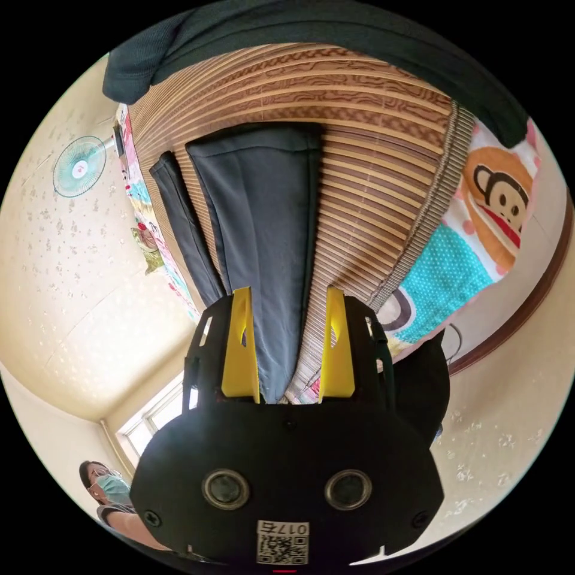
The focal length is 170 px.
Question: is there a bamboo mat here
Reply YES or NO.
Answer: YES

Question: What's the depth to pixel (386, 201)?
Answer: about 0.080 metres

